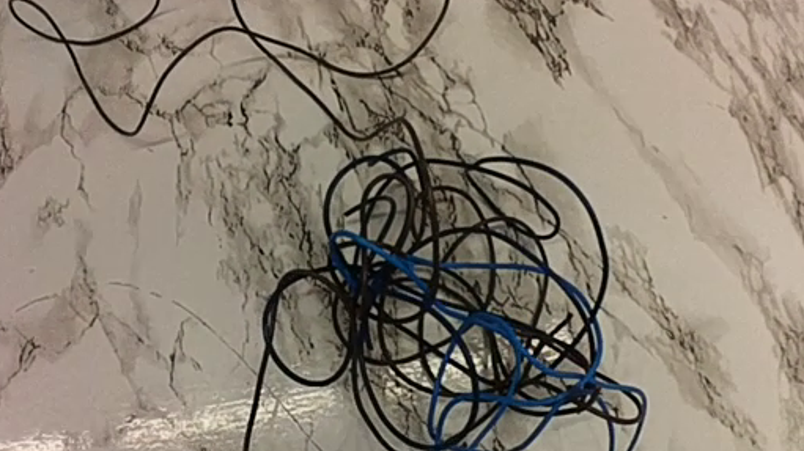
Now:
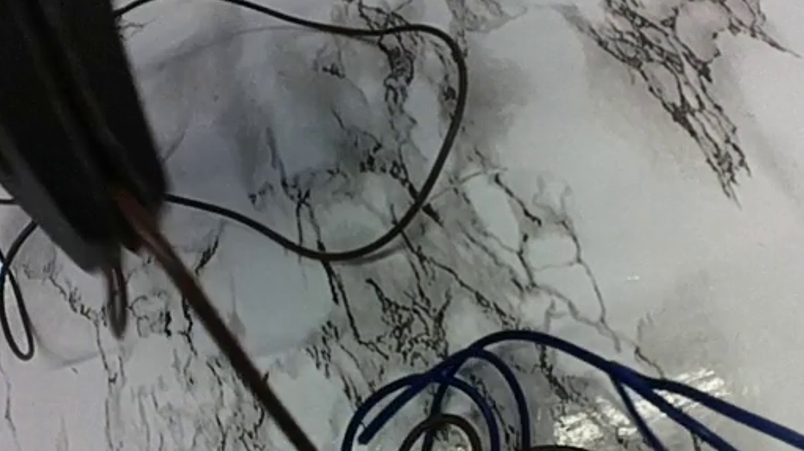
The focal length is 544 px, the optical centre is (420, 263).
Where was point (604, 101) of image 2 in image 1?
[494, 28]
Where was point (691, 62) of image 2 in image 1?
[546, 14]
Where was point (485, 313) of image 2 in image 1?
[424, 121]
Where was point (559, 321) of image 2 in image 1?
[462, 128]
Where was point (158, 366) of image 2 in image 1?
[221, 143]
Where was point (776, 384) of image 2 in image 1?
[578, 174]
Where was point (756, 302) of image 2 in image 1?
[567, 134]
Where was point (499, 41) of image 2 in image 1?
out of view
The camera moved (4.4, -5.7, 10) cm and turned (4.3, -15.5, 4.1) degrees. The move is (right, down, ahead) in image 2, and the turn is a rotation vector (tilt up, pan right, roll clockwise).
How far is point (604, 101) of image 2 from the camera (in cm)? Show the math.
Match in image 1: (494, 28)
Lens distortion: too large to triangulate
Estimated depth ~ 13.2 cm
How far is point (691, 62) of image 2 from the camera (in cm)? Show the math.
Match in image 1: (546, 14)
Lens distortion: too large to triangulate
Estimated depth ~ 13.2 cm
